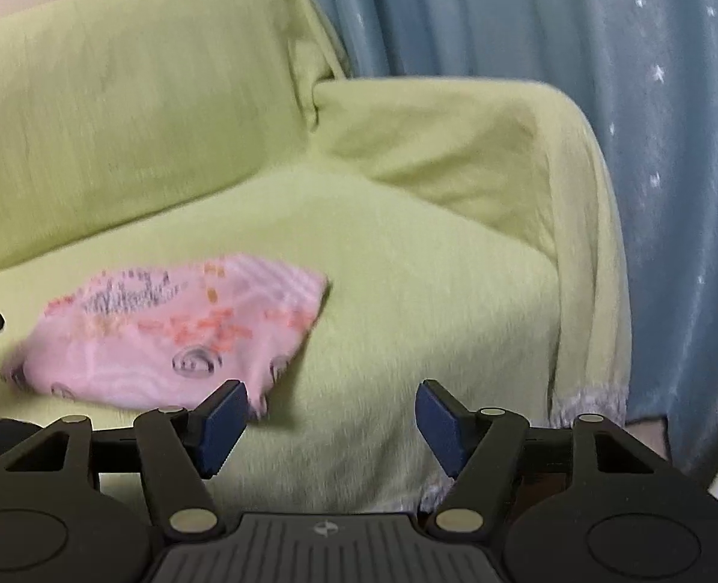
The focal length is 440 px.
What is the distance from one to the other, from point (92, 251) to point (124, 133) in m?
0.211

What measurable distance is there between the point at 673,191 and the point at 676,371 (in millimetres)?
317

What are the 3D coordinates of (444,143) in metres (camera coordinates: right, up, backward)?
(0.110, 0.187, -0.546)

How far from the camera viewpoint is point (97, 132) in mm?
627

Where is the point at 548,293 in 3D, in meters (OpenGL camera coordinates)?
(0.181, -0.002, -0.407)

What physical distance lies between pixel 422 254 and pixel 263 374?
0.231 meters

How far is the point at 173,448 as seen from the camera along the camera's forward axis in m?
0.076

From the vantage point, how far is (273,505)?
0.294 metres

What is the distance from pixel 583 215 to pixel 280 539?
40.0 cm

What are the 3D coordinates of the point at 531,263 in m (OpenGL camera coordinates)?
(0.173, 0.027, -0.433)

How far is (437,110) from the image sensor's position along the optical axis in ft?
1.751

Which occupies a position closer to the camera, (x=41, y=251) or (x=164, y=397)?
(x=164, y=397)

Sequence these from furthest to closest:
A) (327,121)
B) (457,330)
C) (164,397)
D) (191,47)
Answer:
(327,121) → (191,47) → (457,330) → (164,397)

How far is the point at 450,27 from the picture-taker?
69.5cm

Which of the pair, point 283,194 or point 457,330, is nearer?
point 457,330

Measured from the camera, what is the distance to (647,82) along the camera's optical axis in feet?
1.257

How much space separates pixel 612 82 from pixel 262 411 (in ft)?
1.580

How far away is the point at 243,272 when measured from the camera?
38.3 centimetres

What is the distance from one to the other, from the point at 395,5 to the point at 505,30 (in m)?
0.281

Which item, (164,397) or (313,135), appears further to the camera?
(313,135)

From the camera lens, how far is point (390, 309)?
38.2 centimetres

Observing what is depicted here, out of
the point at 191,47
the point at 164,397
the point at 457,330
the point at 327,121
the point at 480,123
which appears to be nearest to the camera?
the point at 164,397

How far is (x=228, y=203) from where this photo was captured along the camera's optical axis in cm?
70.5
